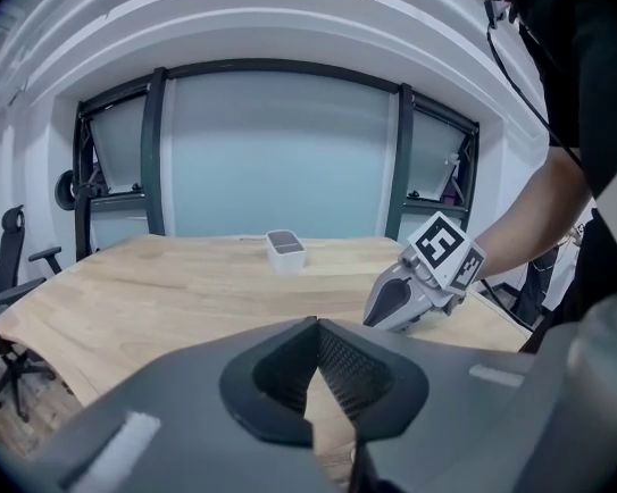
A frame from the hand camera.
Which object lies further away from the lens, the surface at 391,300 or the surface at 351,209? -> the surface at 351,209
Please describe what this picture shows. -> A wide-angle view from a gripper shows a wooden table with a small white container on it, a person's arm beside a grey device bearing black-and-white markers, and a wide window behind.
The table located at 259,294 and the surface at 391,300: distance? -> about 0.286 m
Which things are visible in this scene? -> Table, white container, marked grey device, person's arm, office chair, window, gripper jaws
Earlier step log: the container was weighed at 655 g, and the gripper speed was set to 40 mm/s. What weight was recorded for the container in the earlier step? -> 655 g
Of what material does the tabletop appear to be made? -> Light-coloured wood
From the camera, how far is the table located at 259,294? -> about 0.394 m
